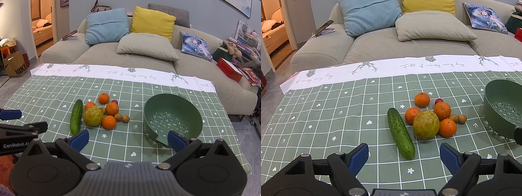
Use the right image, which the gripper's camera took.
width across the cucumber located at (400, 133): 1.5 inches
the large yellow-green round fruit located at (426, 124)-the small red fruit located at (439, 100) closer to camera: the large yellow-green round fruit
